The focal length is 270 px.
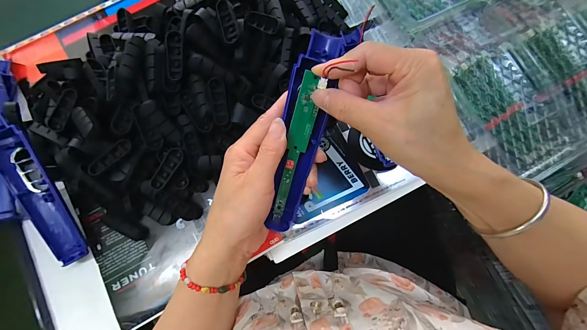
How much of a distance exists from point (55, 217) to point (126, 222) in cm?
8.5

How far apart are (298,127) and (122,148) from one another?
19.4cm

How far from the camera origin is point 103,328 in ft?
0.949

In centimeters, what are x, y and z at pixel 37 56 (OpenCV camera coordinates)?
(-31.7, -13.5, 33.5)

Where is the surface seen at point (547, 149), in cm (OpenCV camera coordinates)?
(28.6, -1.8, 30.4)

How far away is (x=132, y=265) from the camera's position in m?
0.301

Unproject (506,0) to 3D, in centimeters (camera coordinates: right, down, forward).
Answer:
(27.9, -21.7, 35.5)

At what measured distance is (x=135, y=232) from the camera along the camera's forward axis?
0.298 metres

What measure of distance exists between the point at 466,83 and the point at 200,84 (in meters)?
0.308

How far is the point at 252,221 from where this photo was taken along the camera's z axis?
0.210 m

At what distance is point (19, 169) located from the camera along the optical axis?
11.52 inches

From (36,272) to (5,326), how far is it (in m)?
0.146

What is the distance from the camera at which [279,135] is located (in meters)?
0.225

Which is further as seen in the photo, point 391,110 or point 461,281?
point 461,281

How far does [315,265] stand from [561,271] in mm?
248

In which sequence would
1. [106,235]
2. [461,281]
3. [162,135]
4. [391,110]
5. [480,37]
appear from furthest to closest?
[461,281], [480,37], [106,235], [162,135], [391,110]

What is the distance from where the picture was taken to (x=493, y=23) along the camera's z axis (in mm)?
343

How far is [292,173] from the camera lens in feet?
0.825

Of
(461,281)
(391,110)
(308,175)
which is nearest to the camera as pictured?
(391,110)

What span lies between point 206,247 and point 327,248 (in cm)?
20.7

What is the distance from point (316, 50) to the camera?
8.70 inches

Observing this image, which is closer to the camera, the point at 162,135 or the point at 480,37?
the point at 162,135
